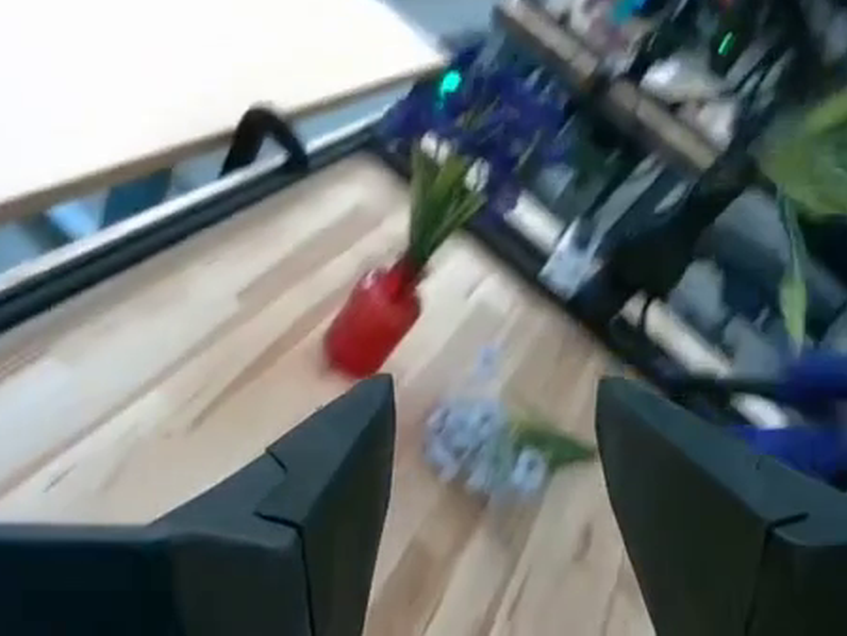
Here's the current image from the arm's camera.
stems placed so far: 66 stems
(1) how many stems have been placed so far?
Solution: 66 stems have been placed so far.
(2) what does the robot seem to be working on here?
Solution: arranging flowers in a vase
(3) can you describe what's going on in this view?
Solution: a dark two-fingered gripper is reaching over a light wooden tabletop, with a red vase of purple flowers and a bunch of pale blue flowers lying on the surface. there's a white-topped table off to the upper left and a blurry jumble of equipment to the right. the whole shot is a bit blurred and tilted.
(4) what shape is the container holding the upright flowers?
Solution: it's a rounded bottle shape with a narrower neck.
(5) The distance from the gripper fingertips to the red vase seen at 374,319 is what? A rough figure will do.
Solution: 41 cm
